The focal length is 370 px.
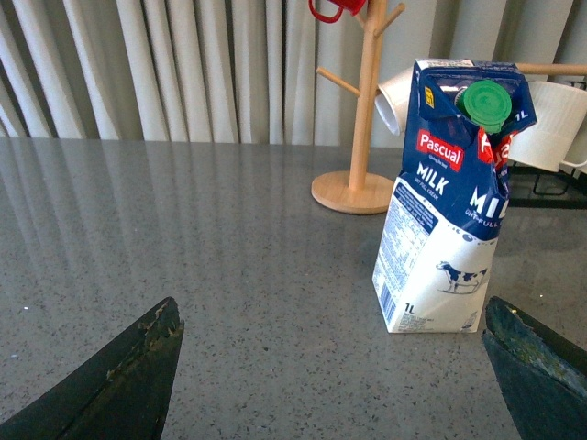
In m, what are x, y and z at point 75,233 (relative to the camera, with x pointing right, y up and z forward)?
(-0.250, -0.009, 0.417)

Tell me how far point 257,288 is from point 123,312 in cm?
11.7

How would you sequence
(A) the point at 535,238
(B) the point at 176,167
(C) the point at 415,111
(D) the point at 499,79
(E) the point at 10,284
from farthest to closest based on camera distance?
(B) the point at 176,167
(A) the point at 535,238
(E) the point at 10,284
(C) the point at 415,111
(D) the point at 499,79

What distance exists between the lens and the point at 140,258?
379 mm

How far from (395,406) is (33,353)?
263mm

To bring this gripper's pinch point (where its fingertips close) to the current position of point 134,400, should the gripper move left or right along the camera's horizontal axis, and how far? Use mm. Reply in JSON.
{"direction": "left", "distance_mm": 42}

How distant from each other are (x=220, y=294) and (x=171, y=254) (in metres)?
0.088

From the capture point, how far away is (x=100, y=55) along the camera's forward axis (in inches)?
26.00

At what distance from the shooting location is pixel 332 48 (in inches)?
24.63

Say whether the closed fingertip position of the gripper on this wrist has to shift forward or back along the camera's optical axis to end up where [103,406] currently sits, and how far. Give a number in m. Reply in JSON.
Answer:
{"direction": "back", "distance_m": 0.037}

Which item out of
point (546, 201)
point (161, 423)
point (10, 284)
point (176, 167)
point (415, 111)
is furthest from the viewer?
point (176, 167)

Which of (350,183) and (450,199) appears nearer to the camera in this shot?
(450,199)

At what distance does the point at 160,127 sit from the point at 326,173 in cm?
35.1

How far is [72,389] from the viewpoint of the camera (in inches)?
2.57

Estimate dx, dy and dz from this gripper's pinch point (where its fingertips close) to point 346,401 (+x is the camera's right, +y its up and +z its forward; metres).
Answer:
(0.026, -0.096, 0.142)

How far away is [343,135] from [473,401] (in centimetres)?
56.8

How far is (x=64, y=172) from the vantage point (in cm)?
57.4

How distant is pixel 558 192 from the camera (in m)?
0.543

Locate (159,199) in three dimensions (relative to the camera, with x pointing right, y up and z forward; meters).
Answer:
(-0.184, 0.036, 0.501)

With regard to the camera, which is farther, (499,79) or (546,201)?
(546,201)

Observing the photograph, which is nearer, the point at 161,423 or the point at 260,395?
the point at 161,423

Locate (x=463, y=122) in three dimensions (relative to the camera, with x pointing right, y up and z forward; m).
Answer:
(0.100, 0.061, 0.214)

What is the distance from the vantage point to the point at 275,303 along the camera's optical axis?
0.327 meters

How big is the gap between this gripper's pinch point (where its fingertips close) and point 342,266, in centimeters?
28.1

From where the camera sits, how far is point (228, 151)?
2.243ft

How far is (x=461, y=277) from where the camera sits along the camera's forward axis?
0.243m

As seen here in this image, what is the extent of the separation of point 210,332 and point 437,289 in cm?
17.7
